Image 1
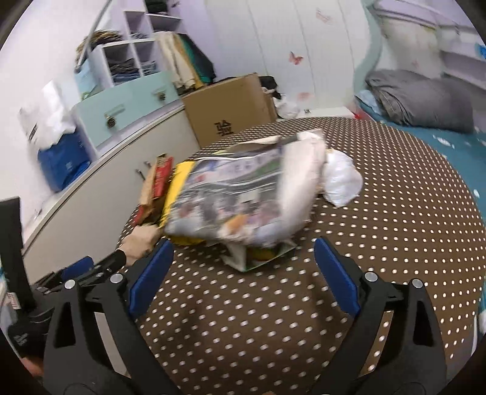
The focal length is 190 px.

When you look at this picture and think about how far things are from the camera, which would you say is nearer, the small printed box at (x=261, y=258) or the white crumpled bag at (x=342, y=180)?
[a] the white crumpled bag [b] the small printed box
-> [b]
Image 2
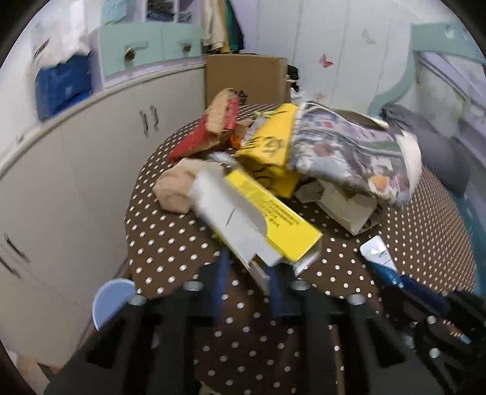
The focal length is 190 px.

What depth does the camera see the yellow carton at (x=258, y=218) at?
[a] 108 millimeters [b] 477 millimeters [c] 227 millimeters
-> [a]
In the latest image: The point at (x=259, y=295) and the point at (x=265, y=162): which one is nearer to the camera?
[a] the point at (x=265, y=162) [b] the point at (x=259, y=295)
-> [b]
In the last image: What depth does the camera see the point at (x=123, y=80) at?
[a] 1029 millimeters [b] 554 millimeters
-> [b]
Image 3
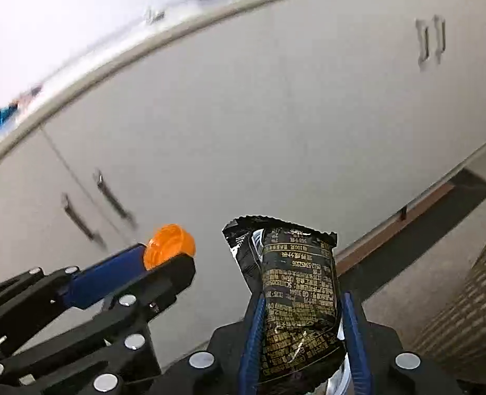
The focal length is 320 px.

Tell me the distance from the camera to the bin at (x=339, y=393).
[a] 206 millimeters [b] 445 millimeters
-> [b]
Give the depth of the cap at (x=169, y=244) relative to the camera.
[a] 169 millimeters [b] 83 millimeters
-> [a]
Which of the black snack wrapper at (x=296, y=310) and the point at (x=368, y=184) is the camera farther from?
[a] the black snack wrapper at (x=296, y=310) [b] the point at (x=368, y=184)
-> [b]
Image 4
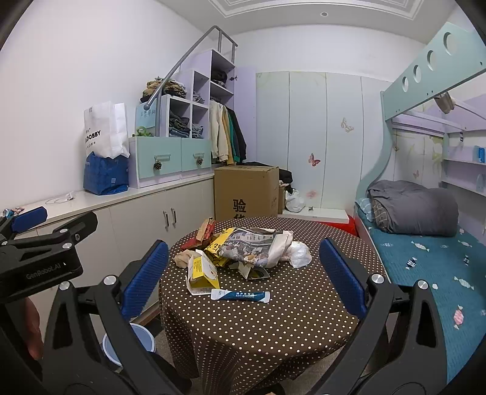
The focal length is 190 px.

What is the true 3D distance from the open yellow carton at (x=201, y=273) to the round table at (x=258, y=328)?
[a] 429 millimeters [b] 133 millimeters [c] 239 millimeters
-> [b]
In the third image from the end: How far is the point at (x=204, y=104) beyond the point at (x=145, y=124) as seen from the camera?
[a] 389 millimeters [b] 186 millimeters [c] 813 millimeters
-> [a]
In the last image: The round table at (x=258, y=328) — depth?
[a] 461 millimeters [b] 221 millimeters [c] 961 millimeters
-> [b]
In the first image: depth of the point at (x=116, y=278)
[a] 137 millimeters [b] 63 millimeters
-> [b]
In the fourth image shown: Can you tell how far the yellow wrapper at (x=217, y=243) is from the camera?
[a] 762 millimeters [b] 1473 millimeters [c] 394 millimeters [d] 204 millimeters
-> [c]
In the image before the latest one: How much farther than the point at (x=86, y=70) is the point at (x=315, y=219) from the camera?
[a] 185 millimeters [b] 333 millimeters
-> [b]
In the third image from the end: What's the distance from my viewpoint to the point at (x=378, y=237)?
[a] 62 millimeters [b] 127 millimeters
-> [b]
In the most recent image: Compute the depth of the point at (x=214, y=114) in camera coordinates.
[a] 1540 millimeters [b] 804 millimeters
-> [a]
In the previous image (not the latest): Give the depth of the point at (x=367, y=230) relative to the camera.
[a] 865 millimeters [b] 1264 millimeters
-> [a]
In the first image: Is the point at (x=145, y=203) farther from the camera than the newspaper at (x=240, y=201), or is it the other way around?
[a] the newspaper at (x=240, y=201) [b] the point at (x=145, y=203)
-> [b]
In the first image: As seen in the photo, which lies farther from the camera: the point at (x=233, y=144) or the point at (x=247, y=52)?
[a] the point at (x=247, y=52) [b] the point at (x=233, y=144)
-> [a]
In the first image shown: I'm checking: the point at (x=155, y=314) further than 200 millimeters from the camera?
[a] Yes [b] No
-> [b]
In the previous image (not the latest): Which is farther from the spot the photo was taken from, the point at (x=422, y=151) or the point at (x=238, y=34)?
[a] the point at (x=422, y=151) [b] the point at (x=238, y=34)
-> [a]
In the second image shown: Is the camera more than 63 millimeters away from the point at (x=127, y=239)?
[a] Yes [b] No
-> [a]
